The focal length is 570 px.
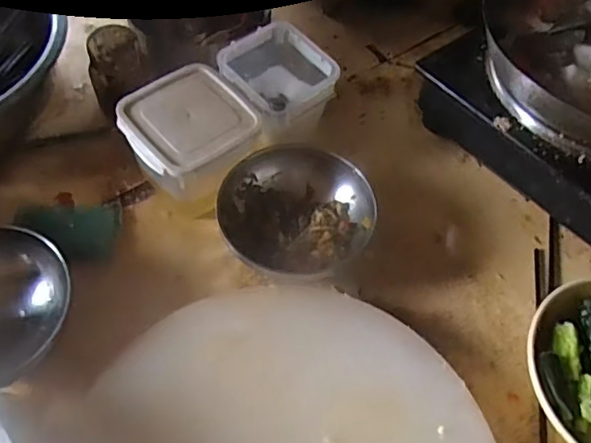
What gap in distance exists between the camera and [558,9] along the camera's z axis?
0.727 metres

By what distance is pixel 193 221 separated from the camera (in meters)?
0.688

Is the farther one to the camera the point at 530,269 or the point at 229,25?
the point at 229,25

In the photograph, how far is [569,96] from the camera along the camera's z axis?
2.069 feet

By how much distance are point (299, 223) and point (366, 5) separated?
0.496 m

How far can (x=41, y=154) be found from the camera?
745 millimetres

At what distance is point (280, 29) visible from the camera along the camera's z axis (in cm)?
72.5

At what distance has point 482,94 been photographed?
0.725 m

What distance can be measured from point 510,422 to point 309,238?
27.6 cm

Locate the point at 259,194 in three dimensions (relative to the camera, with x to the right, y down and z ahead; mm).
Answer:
(-43, -33, 678)

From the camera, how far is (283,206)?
66.2cm

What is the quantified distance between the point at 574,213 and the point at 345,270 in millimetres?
270

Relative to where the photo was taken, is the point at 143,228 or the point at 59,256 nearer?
the point at 59,256

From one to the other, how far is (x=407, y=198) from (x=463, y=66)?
201mm

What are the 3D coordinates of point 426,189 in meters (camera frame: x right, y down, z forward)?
(0.167, -0.041, 0.725)

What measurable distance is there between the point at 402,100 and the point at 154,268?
0.418 metres

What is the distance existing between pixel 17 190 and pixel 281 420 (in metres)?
0.428

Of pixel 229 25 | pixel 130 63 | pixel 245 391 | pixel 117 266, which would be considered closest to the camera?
pixel 245 391

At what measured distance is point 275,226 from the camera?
0.645 metres

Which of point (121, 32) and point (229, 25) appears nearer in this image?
point (121, 32)

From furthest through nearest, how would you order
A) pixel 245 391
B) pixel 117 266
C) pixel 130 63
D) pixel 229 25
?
pixel 229 25 > pixel 130 63 > pixel 117 266 > pixel 245 391

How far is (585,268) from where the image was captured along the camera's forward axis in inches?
26.18

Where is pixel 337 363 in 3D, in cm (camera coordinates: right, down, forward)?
(4.0, 13.5, 53.9)
